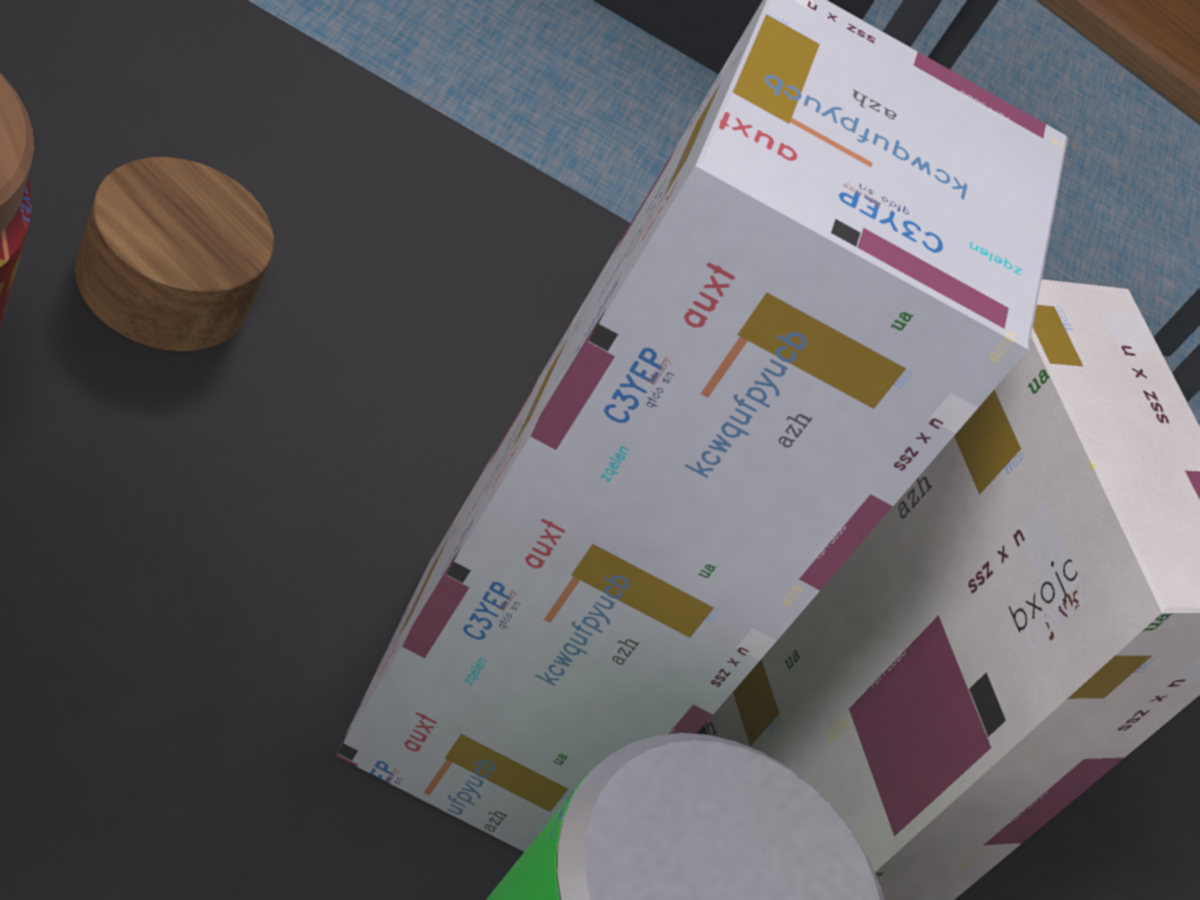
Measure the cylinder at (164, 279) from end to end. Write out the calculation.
Physical size ≈ 5.7 cm
Edges: (144, 343), (203, 165)
Apparent size = sqrt((203 - 144)^2 + (343 - 165)^2) = 188 px
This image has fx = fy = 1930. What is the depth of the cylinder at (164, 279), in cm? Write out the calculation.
Distance from the camera = focal length * physical size / apparent size = 1930 * 5.7 / 188 = 58.5 cm
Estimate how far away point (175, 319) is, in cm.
54.4
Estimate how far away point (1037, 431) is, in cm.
42.7
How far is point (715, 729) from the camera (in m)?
0.543
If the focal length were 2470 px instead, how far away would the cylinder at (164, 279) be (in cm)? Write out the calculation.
Distance from the camera = focal length * physical size / apparent size = 2470 * 5.7 / 188 = 74.9 cm
